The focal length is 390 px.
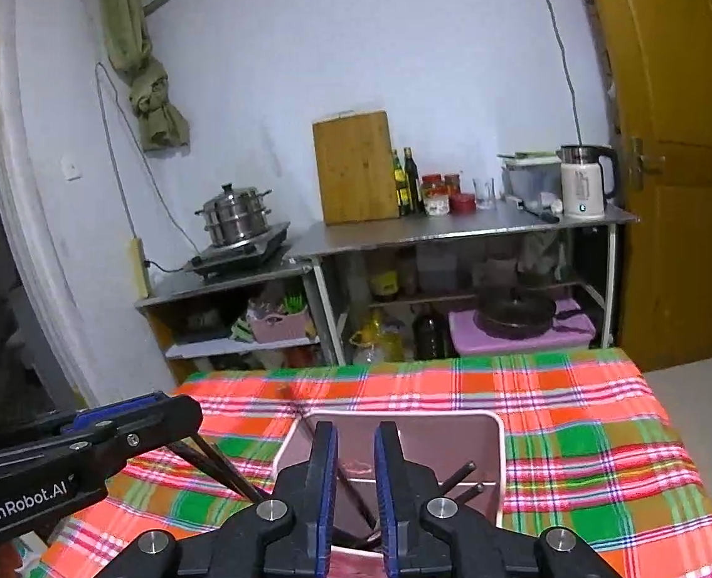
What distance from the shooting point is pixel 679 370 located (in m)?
1.24

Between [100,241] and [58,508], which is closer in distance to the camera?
[58,508]

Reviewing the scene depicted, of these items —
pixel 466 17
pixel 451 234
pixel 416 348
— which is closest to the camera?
pixel 451 234

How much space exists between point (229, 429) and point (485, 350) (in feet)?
3.18

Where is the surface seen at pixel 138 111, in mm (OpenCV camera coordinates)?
(-944, -818, 1388)

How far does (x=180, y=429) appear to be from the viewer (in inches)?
5.69

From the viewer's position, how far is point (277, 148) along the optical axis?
5.119ft

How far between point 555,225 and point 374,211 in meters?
0.72

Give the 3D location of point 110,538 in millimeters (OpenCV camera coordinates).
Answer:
(-292, 282, 312)

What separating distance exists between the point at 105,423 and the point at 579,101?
1794 mm

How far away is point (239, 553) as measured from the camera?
0.06 meters

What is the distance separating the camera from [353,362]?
5.023 ft

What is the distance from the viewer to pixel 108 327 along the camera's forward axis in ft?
3.91

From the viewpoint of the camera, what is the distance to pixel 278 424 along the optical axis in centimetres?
49.0

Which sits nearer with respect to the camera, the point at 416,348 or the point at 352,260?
the point at 352,260

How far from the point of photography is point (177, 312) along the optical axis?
149.5cm

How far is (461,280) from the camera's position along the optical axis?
153.2 cm

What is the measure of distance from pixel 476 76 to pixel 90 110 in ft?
4.94

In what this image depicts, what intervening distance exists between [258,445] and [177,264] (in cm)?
138.4

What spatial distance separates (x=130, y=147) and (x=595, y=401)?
67.68 inches

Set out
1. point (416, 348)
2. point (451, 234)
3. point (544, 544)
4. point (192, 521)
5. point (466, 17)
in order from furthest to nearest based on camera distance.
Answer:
point (416, 348), point (466, 17), point (451, 234), point (192, 521), point (544, 544)

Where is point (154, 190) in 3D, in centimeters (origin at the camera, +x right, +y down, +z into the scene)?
(-86.7, -45.1, 148.5)

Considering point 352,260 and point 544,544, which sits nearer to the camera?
point 544,544
